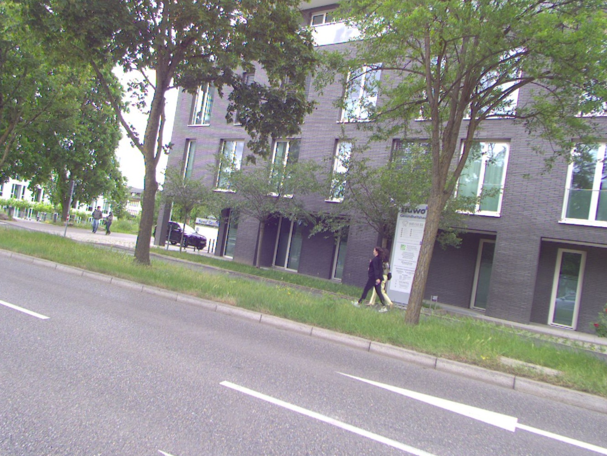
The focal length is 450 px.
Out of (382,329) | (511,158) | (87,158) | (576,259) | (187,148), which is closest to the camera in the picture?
(382,329)

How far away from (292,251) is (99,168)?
1930 cm

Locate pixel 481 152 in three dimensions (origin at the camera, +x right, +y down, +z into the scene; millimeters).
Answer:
(3762, -1544, 9915)

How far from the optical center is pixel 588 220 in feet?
50.3

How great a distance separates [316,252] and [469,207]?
872cm

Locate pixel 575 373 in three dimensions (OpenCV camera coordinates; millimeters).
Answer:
(3871, 2000, 6688)

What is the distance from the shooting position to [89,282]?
953cm

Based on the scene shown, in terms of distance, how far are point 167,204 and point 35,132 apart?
624 centimetres

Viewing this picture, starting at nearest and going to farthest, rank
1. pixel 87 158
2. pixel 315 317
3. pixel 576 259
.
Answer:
pixel 315 317
pixel 576 259
pixel 87 158

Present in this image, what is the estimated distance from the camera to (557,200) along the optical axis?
1561cm

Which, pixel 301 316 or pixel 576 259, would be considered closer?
pixel 301 316

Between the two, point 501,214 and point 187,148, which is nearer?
point 501,214

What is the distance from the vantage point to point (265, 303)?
8.64 m

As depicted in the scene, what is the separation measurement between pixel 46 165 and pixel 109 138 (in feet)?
16.8

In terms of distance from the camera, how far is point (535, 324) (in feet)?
53.2

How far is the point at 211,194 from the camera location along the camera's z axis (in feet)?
69.4

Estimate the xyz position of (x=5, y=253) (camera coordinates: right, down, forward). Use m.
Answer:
(-8.06, 0.66, 11.61)

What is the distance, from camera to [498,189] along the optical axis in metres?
14.5

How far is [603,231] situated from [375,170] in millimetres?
7295

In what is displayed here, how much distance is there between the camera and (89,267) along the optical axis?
10.4 meters

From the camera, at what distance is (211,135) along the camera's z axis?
24.5 metres

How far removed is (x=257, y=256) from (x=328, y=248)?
352 centimetres

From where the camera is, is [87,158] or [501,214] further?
[87,158]
